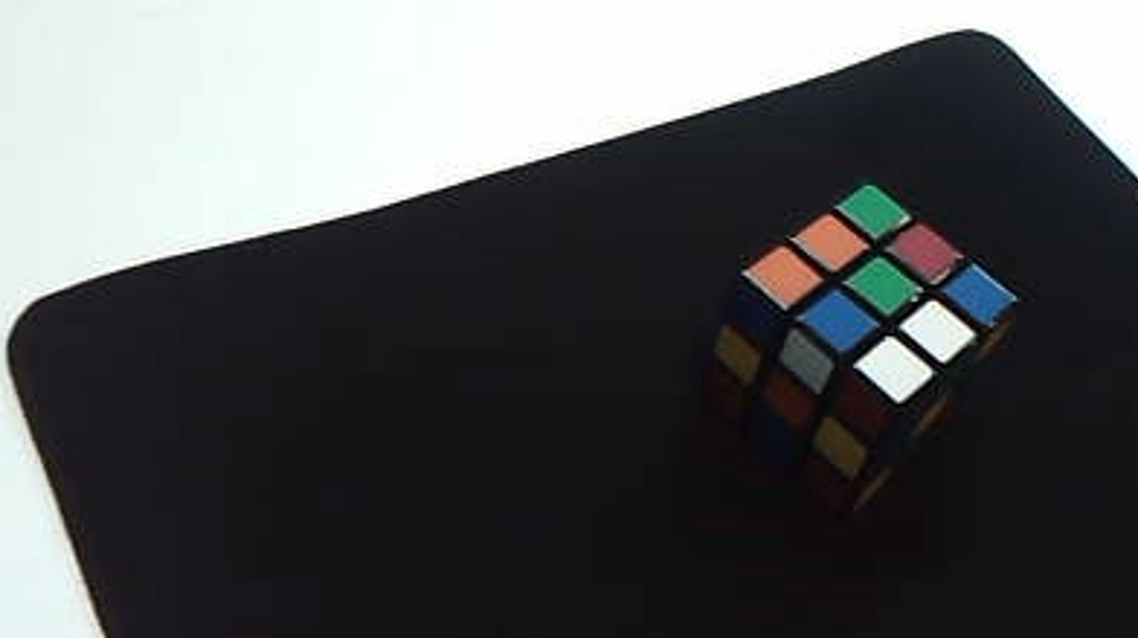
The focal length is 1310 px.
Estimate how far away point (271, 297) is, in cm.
37.8
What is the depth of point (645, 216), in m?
0.429
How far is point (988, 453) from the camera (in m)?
0.396
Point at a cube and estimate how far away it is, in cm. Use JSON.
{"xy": [849, 337], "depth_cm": 33.8}
